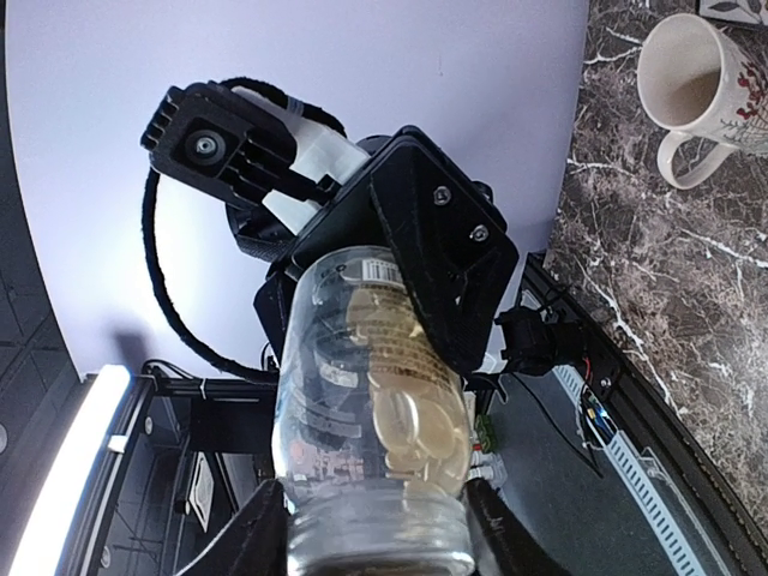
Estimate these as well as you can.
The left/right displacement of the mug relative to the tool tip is 278mm to the right.
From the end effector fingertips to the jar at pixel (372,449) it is 27mm.
